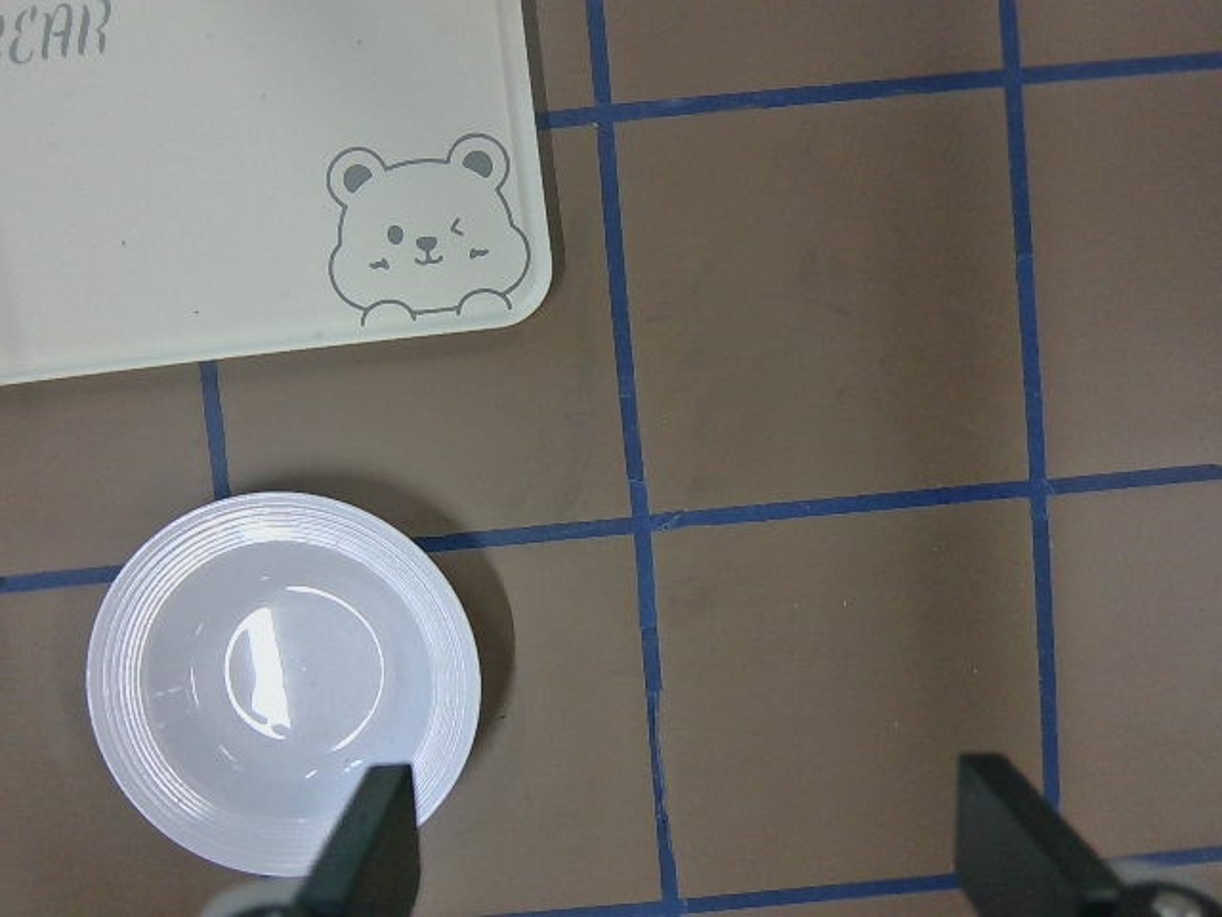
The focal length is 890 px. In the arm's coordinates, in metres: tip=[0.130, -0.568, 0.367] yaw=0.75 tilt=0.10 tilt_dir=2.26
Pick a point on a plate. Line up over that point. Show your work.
Plate: at (281, 648)
Going straight down, the gripper lands at: (634, 548)
Error right in the image ≈ -0.212 m
Error up in the image ≈ -0.054 m
Image right, in the arm's axes = (cos(yaw), sin(yaw)) = (cos(0.75), sin(0.75)) = (0.732, 0.682)
Image up, in the arm's axes = (-sin(yaw), cos(yaw)) = (-0.682, 0.732)
Move = error right × image right + error up × image up = -0.212 × (0.732, 0.682) + (-0.054) × (-0.682, 0.732) = (-0.118, -0.184) m
Target = tip + move = (0.130, -0.568) + (-0.118, -0.184) = (0.012, -0.752) m
Length of the move = √((-0.118)² + (-0.184)²) = 0.219 m
Already lined up (within 0.02 m)? 0.219 ≥ 0.02, so no
